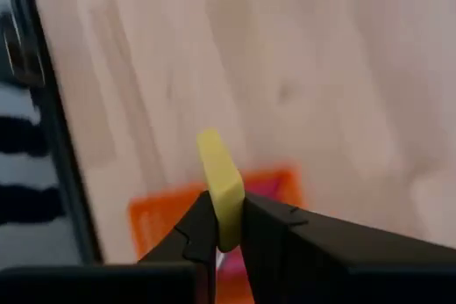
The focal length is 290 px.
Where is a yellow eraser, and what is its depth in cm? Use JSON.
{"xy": [225, 185], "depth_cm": 9.3}
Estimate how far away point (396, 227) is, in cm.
27.8
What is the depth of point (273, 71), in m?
0.297
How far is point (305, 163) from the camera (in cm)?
29.1
